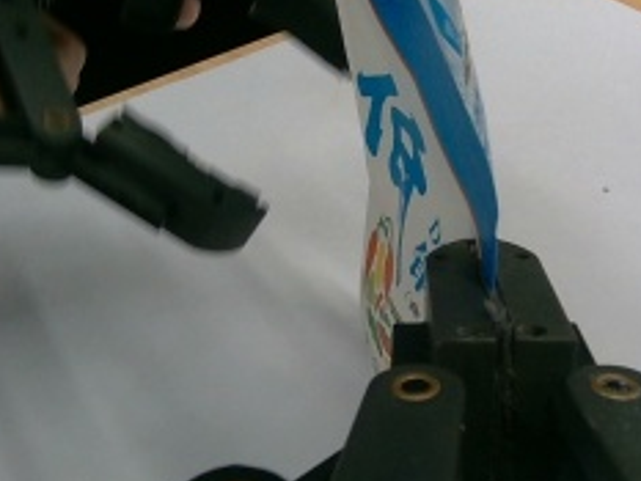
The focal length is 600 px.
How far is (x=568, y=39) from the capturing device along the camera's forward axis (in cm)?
41.2

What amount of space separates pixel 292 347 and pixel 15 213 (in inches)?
7.31

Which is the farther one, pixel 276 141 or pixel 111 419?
pixel 276 141

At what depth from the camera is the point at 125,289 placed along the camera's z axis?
0.312 metres

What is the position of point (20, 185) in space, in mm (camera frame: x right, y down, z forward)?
(-167, -31, 374)

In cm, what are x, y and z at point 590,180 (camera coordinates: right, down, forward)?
(15.0, -3.4, 31.4)

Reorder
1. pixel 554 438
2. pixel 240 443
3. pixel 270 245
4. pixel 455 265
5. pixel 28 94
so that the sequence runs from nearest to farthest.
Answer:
pixel 554 438 < pixel 455 265 < pixel 28 94 < pixel 240 443 < pixel 270 245

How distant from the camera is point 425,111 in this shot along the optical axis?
10.1cm

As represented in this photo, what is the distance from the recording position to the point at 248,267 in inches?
12.15

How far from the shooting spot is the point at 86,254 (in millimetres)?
331

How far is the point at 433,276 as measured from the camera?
9.5 centimetres

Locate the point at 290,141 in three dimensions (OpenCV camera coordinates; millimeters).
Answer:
(-17, -60, 374)

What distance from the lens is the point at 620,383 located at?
6.7 cm

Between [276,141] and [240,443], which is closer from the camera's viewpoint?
[240,443]

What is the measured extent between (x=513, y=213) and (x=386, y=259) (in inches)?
6.50

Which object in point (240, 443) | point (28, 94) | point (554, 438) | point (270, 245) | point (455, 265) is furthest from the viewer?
point (270, 245)

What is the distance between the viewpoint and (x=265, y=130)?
385 mm

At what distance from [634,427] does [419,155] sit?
6.7cm

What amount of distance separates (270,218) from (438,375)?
263 mm

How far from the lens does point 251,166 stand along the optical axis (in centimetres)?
36.4

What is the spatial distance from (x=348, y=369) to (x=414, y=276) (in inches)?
4.85

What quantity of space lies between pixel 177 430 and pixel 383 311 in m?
0.122
